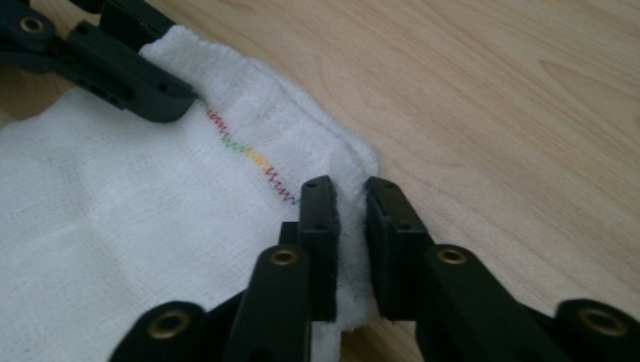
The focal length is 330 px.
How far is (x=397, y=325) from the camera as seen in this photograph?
0.091 metres

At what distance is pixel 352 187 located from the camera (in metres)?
0.096

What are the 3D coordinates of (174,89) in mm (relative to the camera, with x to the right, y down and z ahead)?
(-45, -29, 102)

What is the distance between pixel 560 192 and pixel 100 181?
15.2cm

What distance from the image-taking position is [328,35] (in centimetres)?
15.0

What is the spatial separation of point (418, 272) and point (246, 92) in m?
0.082

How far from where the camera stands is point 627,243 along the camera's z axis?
10.3 cm

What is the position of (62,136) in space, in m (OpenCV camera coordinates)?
(-0.087, -0.015, 0.110)

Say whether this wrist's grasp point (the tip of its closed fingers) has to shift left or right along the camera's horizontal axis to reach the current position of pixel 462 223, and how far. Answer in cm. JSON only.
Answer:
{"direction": "right", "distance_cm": 4.0}

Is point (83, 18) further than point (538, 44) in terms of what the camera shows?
Yes

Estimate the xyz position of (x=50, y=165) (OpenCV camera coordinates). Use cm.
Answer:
(-8.6, -0.5, 10.4)

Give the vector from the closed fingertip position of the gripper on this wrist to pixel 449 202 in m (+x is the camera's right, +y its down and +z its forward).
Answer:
(0.036, -0.001, 0.001)

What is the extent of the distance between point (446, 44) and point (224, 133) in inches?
4.04

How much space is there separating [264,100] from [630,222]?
0.416 ft

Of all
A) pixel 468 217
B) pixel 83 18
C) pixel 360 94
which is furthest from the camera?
pixel 83 18

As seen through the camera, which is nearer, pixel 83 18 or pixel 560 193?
pixel 560 193

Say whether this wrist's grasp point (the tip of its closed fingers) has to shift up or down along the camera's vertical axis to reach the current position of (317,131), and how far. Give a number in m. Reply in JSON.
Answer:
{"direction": "up", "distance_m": 0.024}

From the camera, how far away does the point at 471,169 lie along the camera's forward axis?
0.118 m

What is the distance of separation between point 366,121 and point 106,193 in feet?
0.307

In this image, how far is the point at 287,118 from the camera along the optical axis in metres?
0.109

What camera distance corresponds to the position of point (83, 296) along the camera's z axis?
0.290 feet

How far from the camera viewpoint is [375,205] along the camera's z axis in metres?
0.085

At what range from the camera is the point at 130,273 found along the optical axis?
91mm

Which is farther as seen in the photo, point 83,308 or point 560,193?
point 560,193

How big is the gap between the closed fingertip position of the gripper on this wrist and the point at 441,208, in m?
0.033

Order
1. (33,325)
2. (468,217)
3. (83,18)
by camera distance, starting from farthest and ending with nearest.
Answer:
(83,18), (468,217), (33,325)

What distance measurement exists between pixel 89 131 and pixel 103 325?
64 mm
